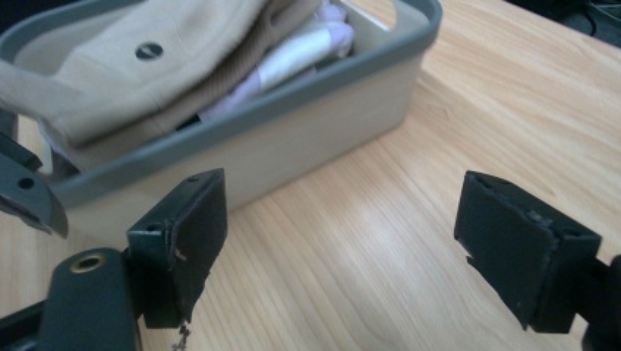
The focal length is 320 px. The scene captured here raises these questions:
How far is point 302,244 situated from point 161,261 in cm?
14.9

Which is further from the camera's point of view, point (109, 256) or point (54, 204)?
point (54, 204)

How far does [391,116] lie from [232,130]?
131mm

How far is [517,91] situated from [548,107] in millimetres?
27

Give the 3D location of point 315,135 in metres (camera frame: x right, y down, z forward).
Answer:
(0.004, -0.026, 0.207)

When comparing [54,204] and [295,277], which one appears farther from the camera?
[295,277]

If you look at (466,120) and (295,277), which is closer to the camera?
(295,277)

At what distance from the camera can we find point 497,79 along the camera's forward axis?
11.27 inches

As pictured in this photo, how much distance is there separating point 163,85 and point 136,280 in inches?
5.30

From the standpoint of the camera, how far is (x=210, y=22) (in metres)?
0.195

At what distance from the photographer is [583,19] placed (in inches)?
52.12

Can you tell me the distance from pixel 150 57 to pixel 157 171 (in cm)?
7.2

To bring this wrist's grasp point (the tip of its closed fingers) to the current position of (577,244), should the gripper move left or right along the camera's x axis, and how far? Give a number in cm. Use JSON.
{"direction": "right", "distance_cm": 4.3}

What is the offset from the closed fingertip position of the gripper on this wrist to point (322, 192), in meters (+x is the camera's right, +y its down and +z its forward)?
(0.001, 0.006, 0.117)

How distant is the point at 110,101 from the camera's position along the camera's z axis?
15.9 cm

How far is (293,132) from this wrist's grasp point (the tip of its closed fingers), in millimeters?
88

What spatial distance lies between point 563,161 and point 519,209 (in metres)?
0.209

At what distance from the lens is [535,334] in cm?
16.7

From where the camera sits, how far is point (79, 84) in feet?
0.546

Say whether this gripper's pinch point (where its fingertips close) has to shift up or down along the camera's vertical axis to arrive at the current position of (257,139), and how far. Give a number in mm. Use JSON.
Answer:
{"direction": "up", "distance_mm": 27}

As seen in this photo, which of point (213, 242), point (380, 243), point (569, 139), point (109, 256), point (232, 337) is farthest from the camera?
point (569, 139)

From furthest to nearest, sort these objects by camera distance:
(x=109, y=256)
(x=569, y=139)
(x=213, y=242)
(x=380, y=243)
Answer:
(x=569, y=139), (x=380, y=243), (x=213, y=242), (x=109, y=256)

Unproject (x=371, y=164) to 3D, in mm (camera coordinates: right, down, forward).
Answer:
(46, -8, 241)

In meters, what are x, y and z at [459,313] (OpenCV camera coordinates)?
(0.083, 0.077, 0.175)

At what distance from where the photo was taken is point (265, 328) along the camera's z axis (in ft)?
0.587

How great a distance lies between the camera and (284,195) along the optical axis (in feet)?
0.756

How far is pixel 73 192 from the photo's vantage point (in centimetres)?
13.9
